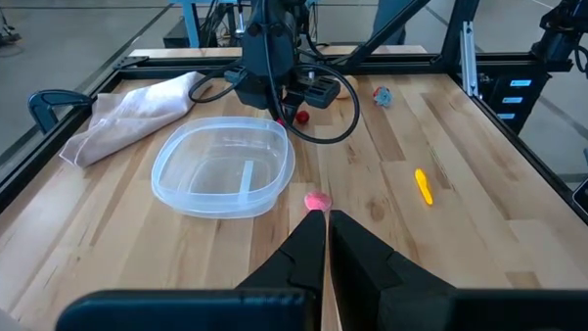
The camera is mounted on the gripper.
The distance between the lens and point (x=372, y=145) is 504 mm.
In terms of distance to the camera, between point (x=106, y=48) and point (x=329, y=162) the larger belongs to point (x=106, y=48).
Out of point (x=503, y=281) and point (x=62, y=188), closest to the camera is point (x=503, y=281).
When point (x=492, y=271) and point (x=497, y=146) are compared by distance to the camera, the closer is point (x=492, y=271).
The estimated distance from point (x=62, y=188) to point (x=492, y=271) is 544 mm.
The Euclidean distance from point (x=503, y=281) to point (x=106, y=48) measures 3976 mm.
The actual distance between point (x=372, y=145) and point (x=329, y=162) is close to 82 mm.
